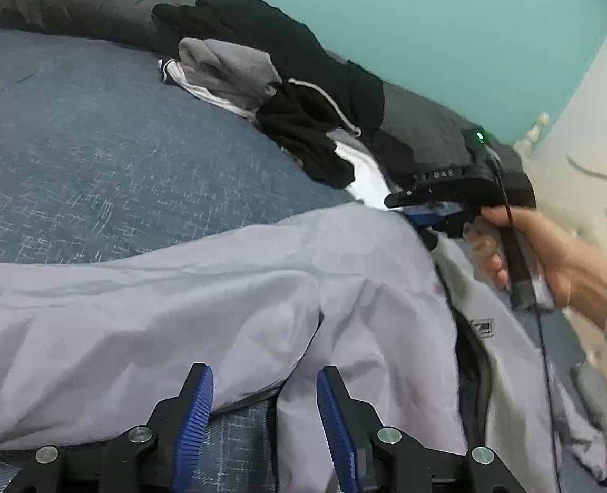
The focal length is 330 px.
Camera distance of the surface at (441, 139) (m)?
0.906 metres
Camera distance of the surface at (289, 168) (m)?
0.460 metres
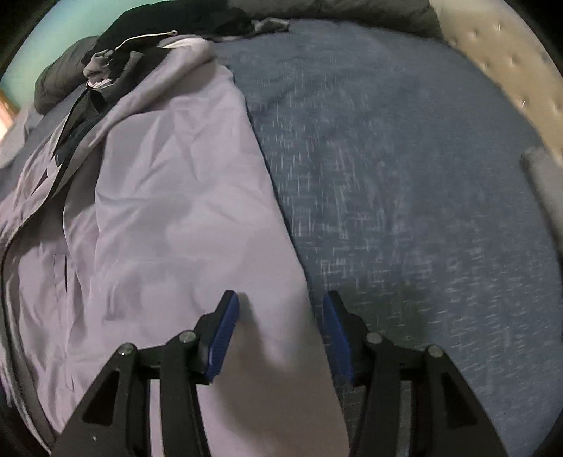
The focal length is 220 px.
Camera distance of the surface at (141, 334) (m)?
0.105 metres
Camera distance of the surface at (320, 332) (m)?
0.117 metres
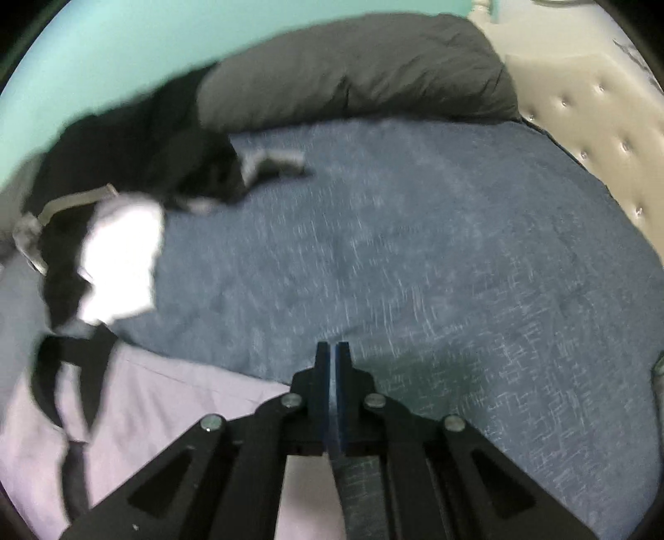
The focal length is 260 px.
Camera distance of the surface at (240, 129) (m)?
0.413 metres
Camera distance of the surface at (499, 168) (m)?
0.332 metres
